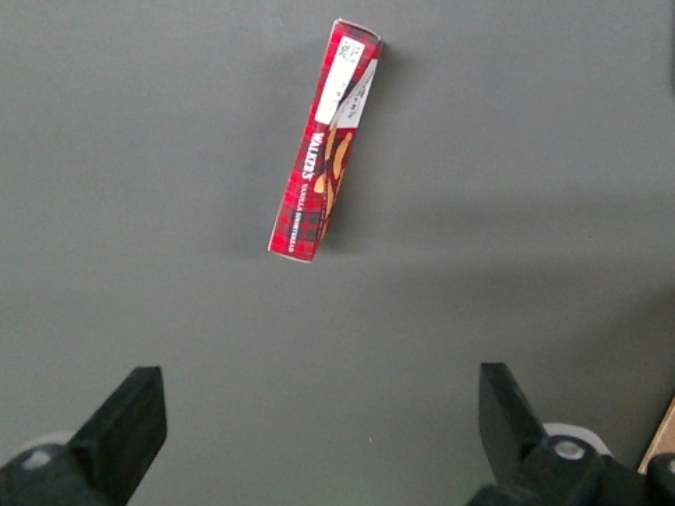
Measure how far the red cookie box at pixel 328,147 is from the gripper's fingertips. Approx. 323 mm.
